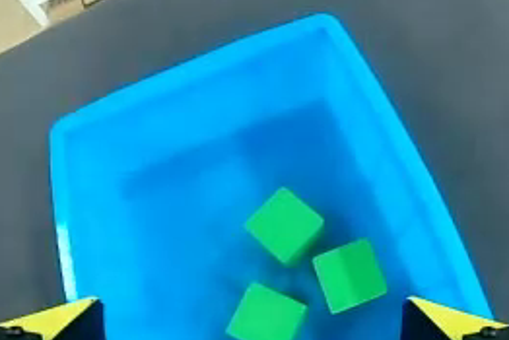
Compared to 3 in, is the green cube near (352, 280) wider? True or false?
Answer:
False.
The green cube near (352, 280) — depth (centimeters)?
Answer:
Roughly 18.7 cm.
